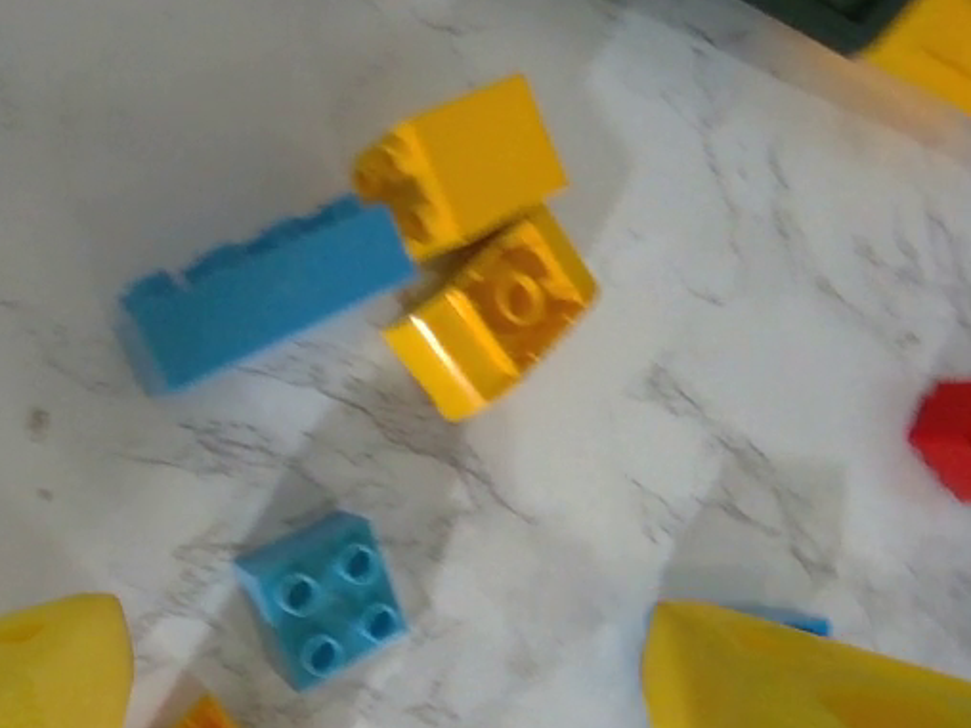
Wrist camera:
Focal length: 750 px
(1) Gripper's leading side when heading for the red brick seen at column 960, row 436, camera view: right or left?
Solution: right
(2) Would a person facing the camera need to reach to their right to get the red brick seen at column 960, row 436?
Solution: no
